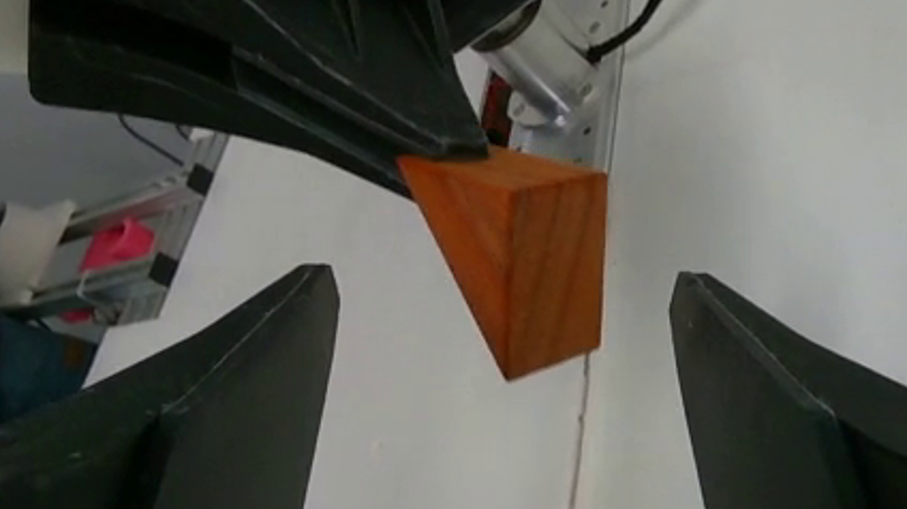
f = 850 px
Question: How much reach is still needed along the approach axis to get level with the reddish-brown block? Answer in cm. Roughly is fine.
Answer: Approx. 2 centimetres.

